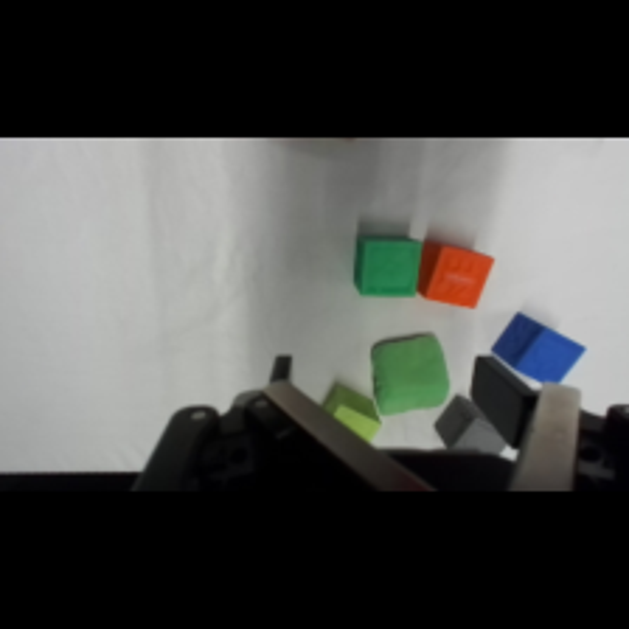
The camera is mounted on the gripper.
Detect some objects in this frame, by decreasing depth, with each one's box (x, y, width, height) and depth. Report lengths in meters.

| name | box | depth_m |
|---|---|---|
| gray cube | [435, 396, 70, 59] | 0.393 |
| light green soft cube | [323, 385, 59, 56] | 0.380 |
| light green soft cube | [373, 334, 76, 82] | 0.379 |
| blue cube | [491, 314, 96, 68] | 0.365 |
| orange cube | [418, 241, 76, 68] | 0.332 |
| dark green cube | [354, 236, 67, 62] | 0.330 |

